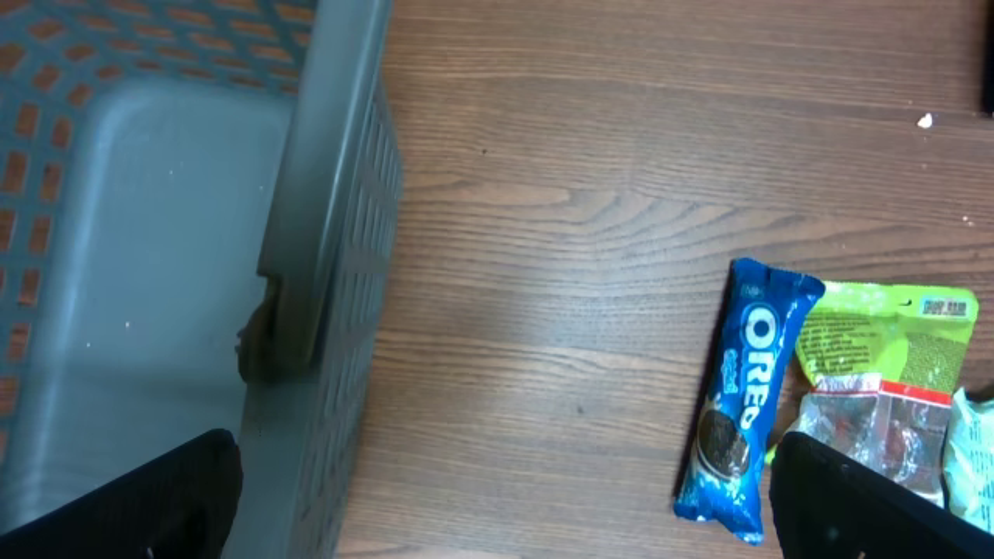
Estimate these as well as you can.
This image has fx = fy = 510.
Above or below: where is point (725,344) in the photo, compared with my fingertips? Point (725,344) appears above the fingertips in the photo.
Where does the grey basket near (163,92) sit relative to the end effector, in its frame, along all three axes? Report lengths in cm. Travel 25.5 centimeters left, 3.4 centimeters up and 33.2 centimeters forward.
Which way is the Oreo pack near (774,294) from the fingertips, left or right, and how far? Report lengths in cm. For the Oreo pack near (774,294): 20.0 centimeters right.
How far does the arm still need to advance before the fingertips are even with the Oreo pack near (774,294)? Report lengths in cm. Close to 25.3 centimeters.
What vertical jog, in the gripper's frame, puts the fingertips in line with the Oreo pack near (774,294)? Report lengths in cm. The up/down offset of the Oreo pack near (774,294) from the tool axis, in the gripper's own frame, is 9.7 centimeters down.
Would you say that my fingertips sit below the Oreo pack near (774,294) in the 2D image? Yes.
